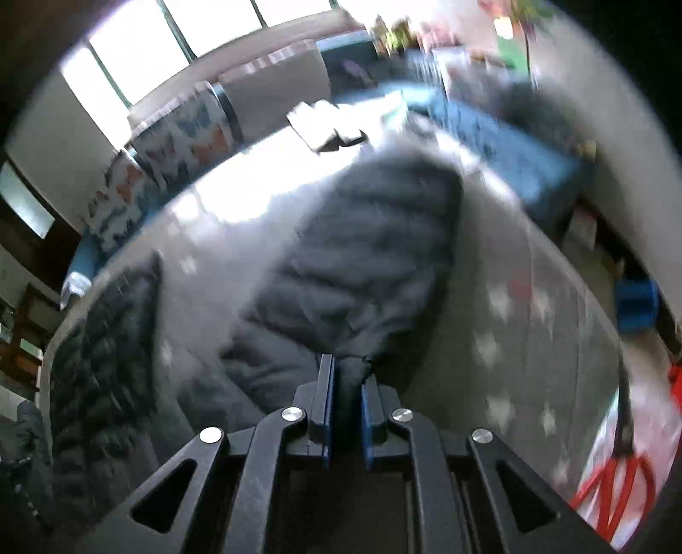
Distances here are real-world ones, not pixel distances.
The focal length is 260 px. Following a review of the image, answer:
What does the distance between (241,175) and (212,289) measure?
0.711ft

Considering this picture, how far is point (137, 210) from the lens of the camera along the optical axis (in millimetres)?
1092

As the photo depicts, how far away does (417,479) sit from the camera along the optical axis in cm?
4.9

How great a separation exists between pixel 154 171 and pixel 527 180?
168.3 cm

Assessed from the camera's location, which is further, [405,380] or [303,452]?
[405,380]

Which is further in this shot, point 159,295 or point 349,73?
point 349,73

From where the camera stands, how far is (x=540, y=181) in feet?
1.879

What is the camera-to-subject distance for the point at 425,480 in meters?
0.048

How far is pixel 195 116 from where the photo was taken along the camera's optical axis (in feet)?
3.109

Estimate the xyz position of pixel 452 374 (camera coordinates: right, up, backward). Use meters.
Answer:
(0.084, -0.062, -0.182)

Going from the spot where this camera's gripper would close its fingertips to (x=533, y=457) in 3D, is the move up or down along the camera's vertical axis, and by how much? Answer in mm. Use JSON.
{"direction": "down", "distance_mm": 93}

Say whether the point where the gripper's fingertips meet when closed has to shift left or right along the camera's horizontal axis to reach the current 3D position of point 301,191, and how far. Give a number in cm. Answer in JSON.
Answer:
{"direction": "left", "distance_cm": 5.1}

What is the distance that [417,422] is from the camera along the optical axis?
72mm

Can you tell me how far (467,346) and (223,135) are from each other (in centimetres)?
143.1

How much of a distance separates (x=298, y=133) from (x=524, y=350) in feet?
1.461

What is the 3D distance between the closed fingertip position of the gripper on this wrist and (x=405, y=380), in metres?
0.077

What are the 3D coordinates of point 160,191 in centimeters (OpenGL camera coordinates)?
(-104.0, 57.9, -114.0)

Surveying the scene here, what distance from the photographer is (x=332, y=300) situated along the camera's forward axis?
15.6 cm

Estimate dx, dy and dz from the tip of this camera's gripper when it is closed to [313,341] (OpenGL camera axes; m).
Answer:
(-0.018, 0.008, -0.020)

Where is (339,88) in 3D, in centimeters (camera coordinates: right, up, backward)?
(-1.7, 111.4, -110.5)

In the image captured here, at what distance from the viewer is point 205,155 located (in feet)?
3.590

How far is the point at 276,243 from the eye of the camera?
0.874 feet

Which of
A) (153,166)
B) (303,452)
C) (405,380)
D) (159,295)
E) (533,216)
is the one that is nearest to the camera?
(303,452)

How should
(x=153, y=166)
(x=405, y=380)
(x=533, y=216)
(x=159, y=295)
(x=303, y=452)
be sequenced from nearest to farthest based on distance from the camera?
(x=303, y=452) < (x=405, y=380) < (x=159, y=295) < (x=533, y=216) < (x=153, y=166)

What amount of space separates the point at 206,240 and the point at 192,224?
7.0cm

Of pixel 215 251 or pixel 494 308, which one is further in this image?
pixel 215 251

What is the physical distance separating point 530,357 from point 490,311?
5.5 cm
